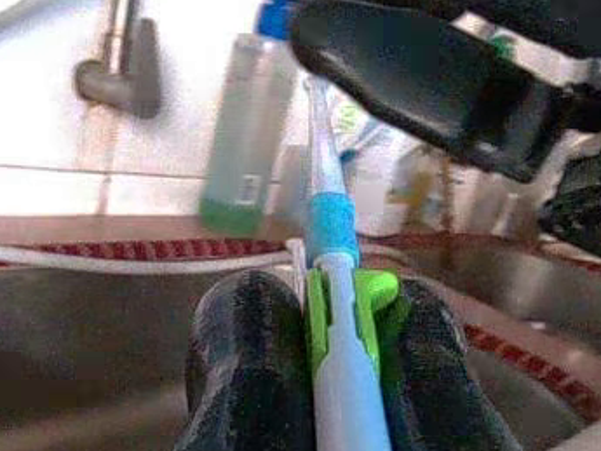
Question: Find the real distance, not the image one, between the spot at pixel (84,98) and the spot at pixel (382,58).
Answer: 15.5 in

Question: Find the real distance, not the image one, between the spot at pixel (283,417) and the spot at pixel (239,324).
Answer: 0.7 in

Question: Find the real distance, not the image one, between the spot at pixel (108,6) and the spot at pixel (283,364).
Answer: 19.7 in

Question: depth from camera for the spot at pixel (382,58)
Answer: 7.4 in

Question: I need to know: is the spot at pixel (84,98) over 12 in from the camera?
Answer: yes

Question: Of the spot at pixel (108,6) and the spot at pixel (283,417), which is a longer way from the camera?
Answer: the spot at pixel (108,6)

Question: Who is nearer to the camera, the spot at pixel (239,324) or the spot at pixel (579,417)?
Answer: the spot at pixel (239,324)

